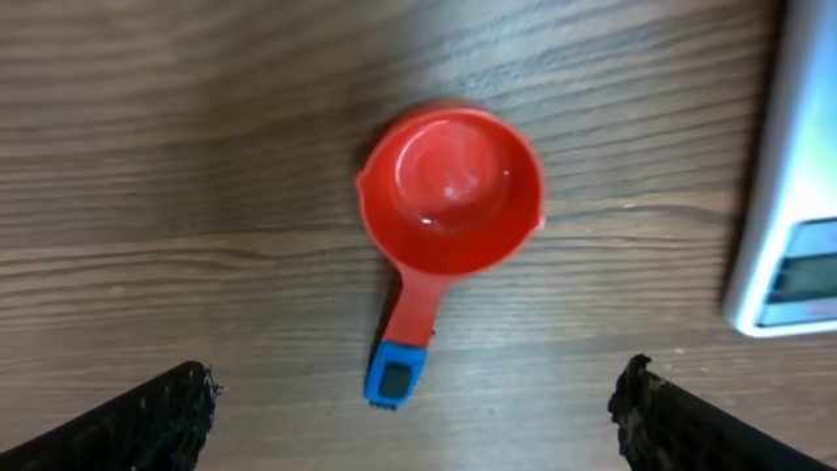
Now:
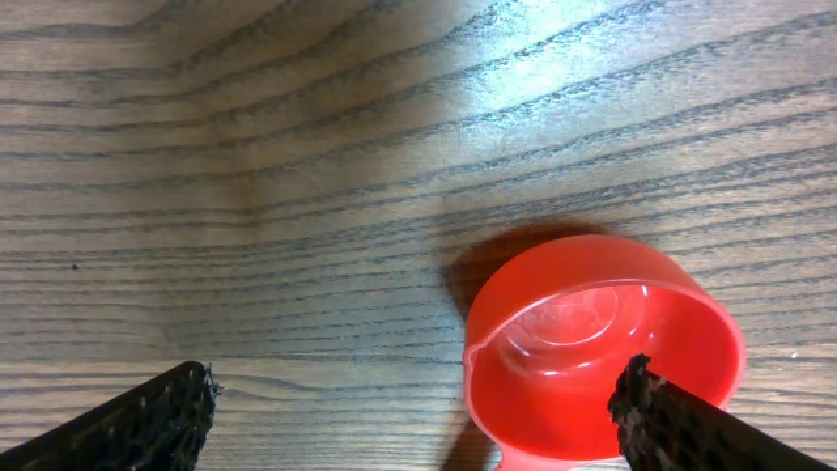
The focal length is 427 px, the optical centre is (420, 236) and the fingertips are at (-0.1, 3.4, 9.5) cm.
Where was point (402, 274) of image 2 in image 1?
[327, 155]
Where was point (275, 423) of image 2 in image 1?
[244, 289]
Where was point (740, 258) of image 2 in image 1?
[570, 126]
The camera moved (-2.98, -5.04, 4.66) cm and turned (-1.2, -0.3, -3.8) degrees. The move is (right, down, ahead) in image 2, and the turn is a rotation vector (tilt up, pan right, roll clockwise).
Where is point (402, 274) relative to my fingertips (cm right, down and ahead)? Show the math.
Same point in image 1: (327, 155)
Lens distortion: small
With the camera's turn undone = (327, 155) rotated by (1.2, 0.3, 3.8) degrees = (335, 140)
Disparity in y = 140 − 274 = -134 px
Pixels from centre = 140 − 236 = -96 px
Depth = (focal length × move down − pixels from centre × move ahead) ÷ disparity = (427 × (-5.04) − (-96) × 4.66) ÷ (-134) = (-2152.08 − (-447.36)) ÷ (-134) = -1704.72 ÷ (-134) = 12.7 cm
Right of the camera = (x − centre x) × depth ÷ focal length = (402 − 420) × 12.7 ÷ 427 = -0.5 cm
Down from the camera = (y − centre y) × depth ÷ focal length = (274 − 236) × 12.7 ÷ 427 = 1.1 cm
From the fingertips = (right, down, depth) − fingertips = (-0.5, 1.1, 12.7) − (-0.1, 3.4, 9.5) = (-0.4, -2.3, 3.2) cm
Would the fingertips close on that exact spot? no
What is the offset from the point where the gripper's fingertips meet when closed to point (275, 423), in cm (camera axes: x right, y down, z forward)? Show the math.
Same point in image 1: (244, 289)
Lens distortion: small
With the camera's turn undone = (244, 289) rotated by (1.2, 0.3, 3.8) degrees = (244, 268)
Disparity in y = 268 − 423 = -155 px
Pixels from centre = 268 − 236 = 32 px
Depth = (focal length × move down − pixels from centre × move ahead) ÷ disparity = (427 × (-5.04) − 32 × 4.66) ÷ (-155) = (-2152.08 − 149.12) ÷ (-155) = -2301.2 ÷ (-155) = 14.8 cm
Right of the camera = (x − centre x) × depth ÷ focal length = (275 − 420) × 14.8 ÷ 427 = -5.0 cm
Down from the camera = (y − centre y) × depth ÷ focal length = (423 − 236) × 14.8 ÷ 427 = 6.5 cm
From the fingertips = (right, down, depth) − fingertips = (-5.0, 6.5, 14.8) − (-0.1, 3.4, 9.5) = (-4.9, 3.1, 5.3) cm
Would the fingertips close on that exact spot? no
